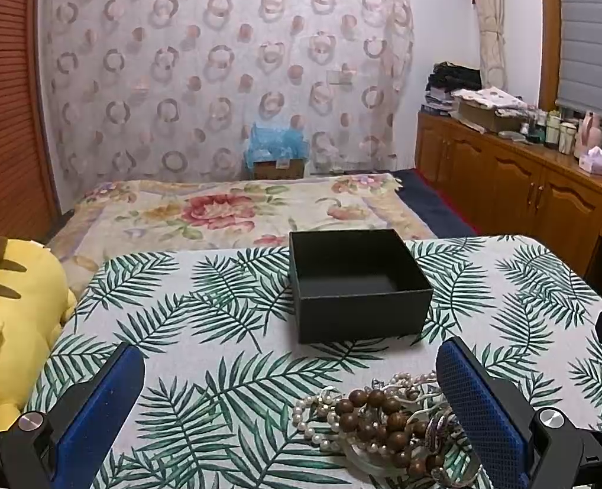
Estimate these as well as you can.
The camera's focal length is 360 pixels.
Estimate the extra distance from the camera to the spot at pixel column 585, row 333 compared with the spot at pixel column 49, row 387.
0.07 meters
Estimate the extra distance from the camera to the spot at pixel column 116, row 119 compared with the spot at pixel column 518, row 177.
0.43 meters
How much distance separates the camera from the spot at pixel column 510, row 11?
1.66 meters
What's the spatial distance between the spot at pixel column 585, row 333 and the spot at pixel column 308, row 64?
2.10 meters
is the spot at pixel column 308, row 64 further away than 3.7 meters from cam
No
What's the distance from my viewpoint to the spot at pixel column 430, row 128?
2.20 meters
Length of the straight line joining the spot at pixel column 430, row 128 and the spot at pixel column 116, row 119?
1.98 meters
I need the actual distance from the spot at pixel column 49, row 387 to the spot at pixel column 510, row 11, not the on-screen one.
2.63 meters
